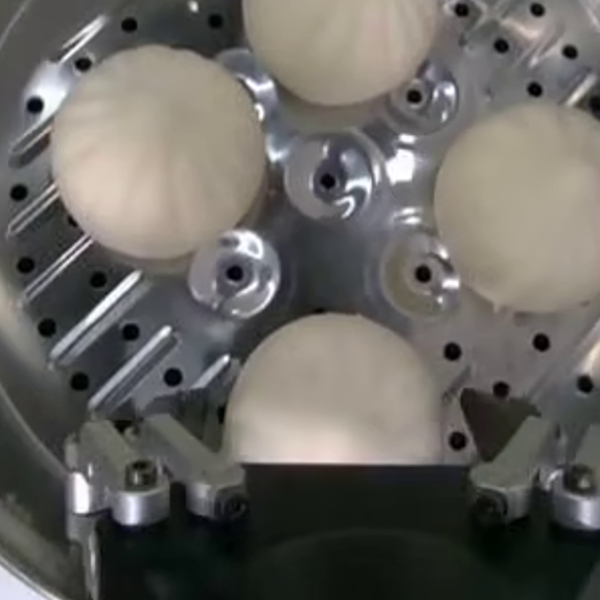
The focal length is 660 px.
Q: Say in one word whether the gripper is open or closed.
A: Open
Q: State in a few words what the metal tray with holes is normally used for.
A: Steaming food
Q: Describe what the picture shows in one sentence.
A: Four round, pale buns sit on a shiny perforated metal steamer tray, with a robot gripper's metal linkages and a dark body at the bottom edge.
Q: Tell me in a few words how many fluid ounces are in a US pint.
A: 16 fluid ounces
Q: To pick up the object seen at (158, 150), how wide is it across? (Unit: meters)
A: 0.072m
